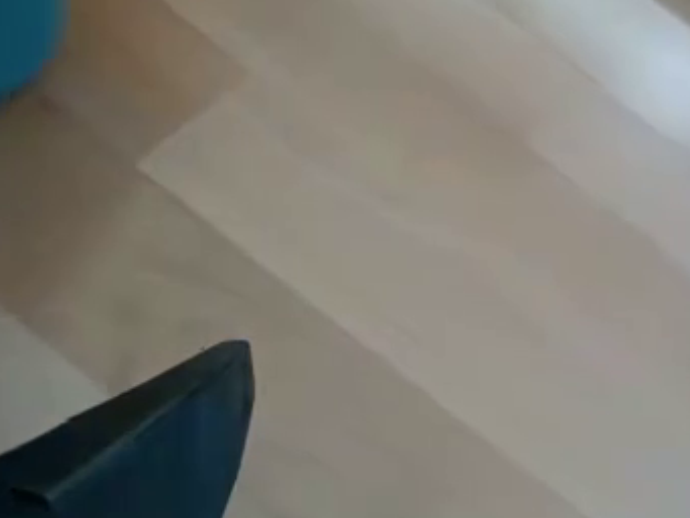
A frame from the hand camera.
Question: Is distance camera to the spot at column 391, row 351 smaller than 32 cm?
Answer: yes

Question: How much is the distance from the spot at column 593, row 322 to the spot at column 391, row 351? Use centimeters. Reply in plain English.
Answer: ~6.7 cm

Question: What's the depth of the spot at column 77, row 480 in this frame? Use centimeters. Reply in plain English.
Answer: 6.5 cm or so.

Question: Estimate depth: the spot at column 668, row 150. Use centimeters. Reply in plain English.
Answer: I'd estimate 23.7 cm.

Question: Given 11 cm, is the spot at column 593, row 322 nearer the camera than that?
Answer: no

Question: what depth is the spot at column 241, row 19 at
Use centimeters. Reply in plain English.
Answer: 21.6 cm, roughly.

